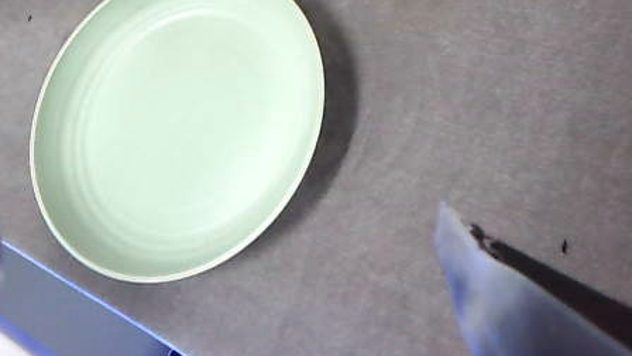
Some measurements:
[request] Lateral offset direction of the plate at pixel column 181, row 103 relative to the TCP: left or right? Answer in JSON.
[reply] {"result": "left"}
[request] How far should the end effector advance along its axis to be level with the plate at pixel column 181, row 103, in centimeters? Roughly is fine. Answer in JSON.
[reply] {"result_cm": 26}
